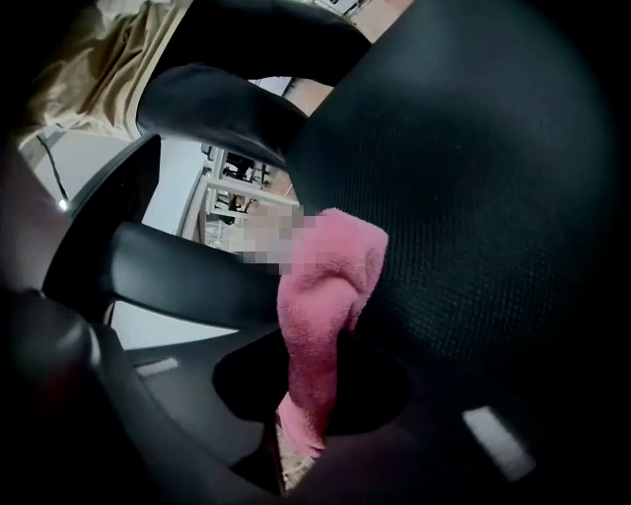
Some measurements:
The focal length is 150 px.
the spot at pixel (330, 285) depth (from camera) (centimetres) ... 8.3
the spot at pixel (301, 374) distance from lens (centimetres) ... 7.4
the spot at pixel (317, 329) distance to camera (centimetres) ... 7.5
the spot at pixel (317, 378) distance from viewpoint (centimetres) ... 7.3
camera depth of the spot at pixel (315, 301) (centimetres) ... 8.0
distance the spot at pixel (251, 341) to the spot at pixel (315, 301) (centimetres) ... 4.0
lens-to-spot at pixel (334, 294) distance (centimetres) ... 8.1
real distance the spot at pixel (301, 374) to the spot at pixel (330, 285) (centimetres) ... 5.9
